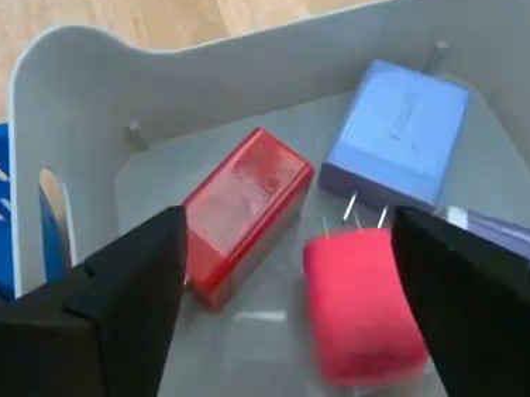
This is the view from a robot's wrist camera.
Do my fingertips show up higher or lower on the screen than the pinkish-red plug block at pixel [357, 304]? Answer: higher
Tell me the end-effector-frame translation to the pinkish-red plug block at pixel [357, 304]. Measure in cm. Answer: right by 2.4, down by 3.9, forward by 1.8
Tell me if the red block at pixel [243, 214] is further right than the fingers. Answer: no
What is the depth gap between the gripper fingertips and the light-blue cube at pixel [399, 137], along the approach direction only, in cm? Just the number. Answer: 7.3
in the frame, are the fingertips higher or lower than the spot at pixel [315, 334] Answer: higher
